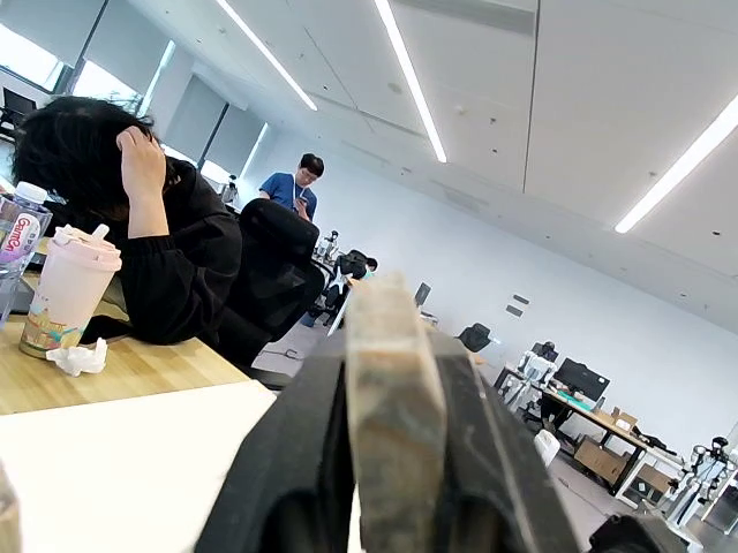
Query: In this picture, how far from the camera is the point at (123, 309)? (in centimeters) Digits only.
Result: 73.4
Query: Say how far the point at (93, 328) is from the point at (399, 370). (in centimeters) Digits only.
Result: 76.5
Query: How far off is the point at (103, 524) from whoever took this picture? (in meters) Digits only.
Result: 0.332
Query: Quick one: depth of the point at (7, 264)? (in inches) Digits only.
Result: 18.5
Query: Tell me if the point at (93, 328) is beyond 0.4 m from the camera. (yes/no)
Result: Yes.
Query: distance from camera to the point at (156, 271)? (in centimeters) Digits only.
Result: 65.5
